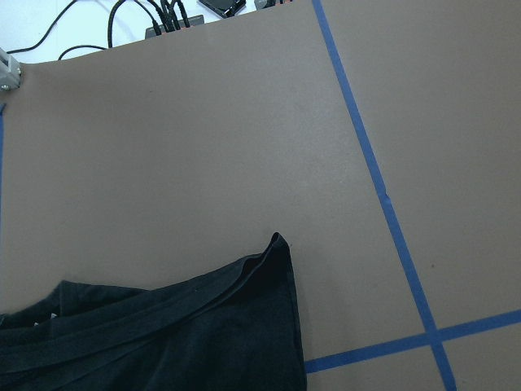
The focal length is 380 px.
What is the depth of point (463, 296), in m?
0.329
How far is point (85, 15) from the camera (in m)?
0.638
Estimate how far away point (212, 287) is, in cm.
34.9
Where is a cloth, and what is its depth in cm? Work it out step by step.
Location: (217, 330)
Edge pixels: (19, 312), (297, 312)
Size in the image = 297 - 19 = 278 px
Physical size ≈ 26.9 cm
Distance from the camera = focal length × physical size / size in the image = 380 × 26.9 / 278 = 36.8 cm
